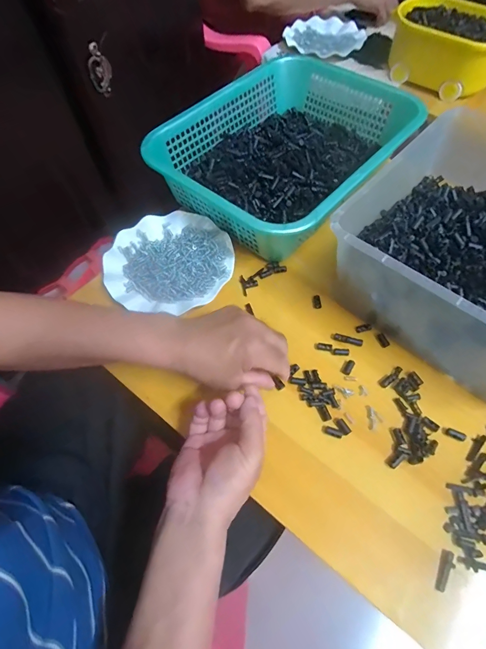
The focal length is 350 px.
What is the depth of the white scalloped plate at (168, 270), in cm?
50.7
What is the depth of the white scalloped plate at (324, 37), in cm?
83.1
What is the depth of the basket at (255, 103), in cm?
56.0
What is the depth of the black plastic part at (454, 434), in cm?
39.0
